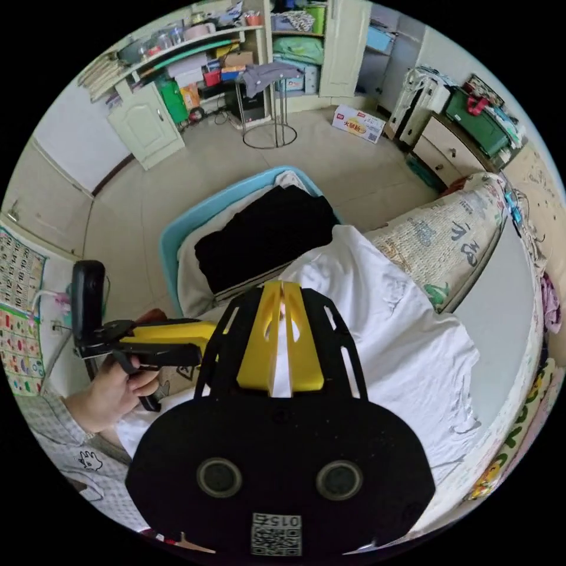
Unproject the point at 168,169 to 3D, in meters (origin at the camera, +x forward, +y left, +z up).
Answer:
(1.288, 1.200, 1.282)

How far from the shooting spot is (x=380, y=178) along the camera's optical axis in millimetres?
1211

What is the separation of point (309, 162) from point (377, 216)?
748 mm

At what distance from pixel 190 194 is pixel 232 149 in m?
0.661

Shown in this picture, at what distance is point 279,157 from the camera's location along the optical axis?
1232 millimetres

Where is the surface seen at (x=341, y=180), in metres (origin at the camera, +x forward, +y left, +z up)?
(1.188, -0.529, 0.917)

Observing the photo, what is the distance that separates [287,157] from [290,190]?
936 millimetres

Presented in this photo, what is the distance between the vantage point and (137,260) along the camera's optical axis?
108.2 centimetres

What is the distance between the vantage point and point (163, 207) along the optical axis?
3.802 feet

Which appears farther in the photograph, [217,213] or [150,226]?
[150,226]

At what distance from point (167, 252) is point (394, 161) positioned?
2287 mm

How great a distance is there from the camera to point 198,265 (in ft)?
2.080

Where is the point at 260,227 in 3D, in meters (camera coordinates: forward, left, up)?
(0.638, 0.077, 0.241)

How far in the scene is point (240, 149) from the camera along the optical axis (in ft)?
4.198

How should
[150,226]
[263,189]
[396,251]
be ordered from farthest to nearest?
[150,226]
[263,189]
[396,251]

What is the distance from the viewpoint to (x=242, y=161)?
1230 mm

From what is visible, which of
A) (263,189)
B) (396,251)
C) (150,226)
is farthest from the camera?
(150,226)

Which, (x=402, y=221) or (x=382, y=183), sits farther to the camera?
(x=382, y=183)

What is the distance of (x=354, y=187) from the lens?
117.7 cm

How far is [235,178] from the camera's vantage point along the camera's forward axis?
1.185 m

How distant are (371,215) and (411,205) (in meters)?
0.561

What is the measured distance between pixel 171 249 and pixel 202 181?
885 millimetres
